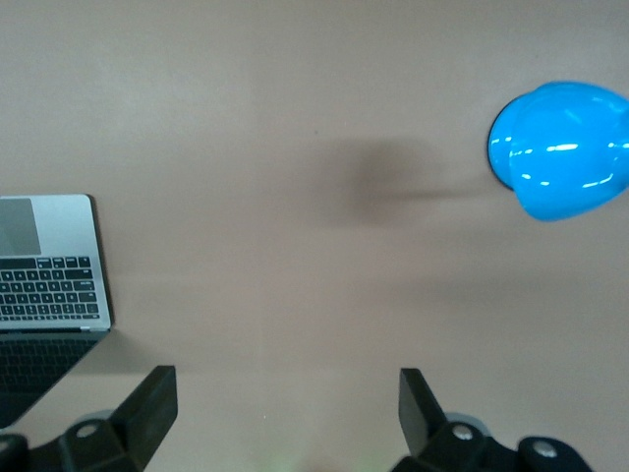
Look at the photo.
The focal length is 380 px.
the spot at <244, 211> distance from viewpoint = 557 mm
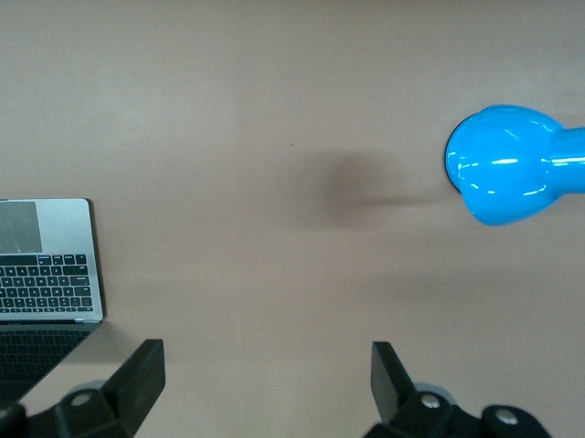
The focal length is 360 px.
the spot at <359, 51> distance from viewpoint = 533 mm
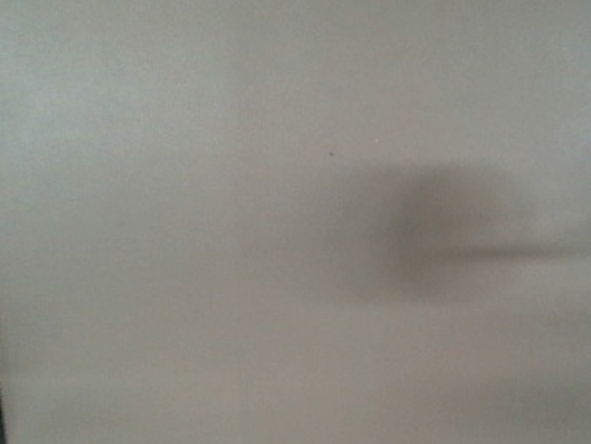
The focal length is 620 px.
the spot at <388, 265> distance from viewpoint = 568 mm
